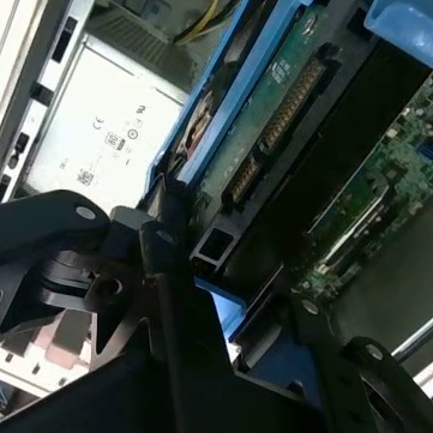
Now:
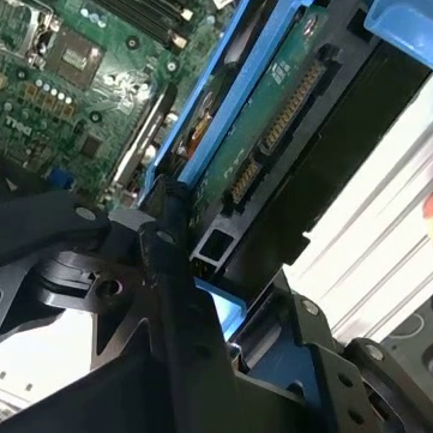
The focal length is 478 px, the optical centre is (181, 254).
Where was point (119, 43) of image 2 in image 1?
hidden
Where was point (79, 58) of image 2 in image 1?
hidden
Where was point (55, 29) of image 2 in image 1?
hidden
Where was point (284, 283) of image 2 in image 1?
moved
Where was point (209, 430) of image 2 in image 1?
on the gripper
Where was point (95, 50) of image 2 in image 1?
hidden
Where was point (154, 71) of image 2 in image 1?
hidden
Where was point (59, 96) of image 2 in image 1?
hidden
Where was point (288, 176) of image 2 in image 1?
moved
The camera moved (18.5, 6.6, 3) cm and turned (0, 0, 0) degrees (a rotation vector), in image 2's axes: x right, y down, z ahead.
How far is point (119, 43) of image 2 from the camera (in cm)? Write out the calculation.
In image 1: hidden, so can't triangulate
Depth by eye ≈ 40.6 cm
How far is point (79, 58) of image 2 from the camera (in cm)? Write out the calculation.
In image 1: hidden, so can't triangulate
Depth by eye ≈ 41.3 cm
